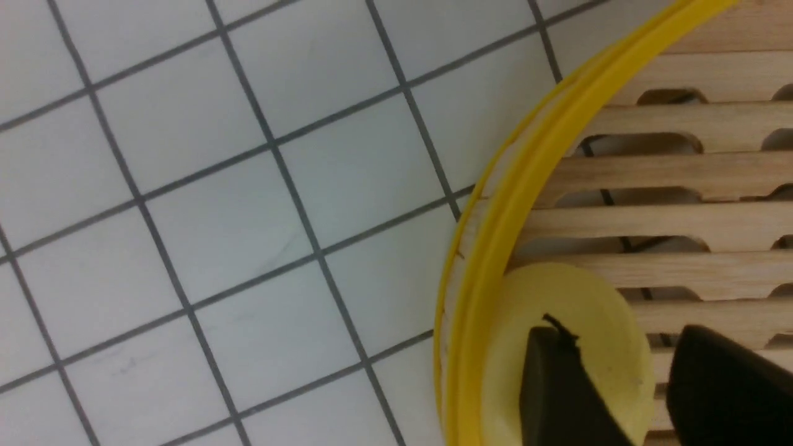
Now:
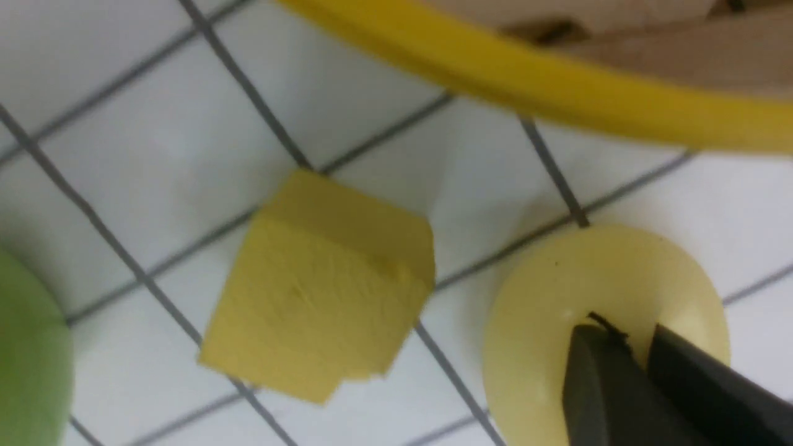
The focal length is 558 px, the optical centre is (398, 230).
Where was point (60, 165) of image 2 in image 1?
out of view
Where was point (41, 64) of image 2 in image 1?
out of view
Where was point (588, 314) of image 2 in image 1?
moved
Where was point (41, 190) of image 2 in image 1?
out of view
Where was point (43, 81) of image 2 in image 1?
out of view
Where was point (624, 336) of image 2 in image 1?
on the gripper
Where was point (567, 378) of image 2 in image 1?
on the gripper
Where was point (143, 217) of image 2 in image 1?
out of view
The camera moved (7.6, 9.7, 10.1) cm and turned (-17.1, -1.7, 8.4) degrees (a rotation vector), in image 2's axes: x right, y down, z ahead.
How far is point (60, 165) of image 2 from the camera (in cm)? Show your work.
Same point in image 1: out of view, so can't triangulate
Depth ≈ 12.6 cm
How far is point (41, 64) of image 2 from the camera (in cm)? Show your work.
Same point in image 1: out of view, so can't triangulate
Depth ≈ 11.9 cm
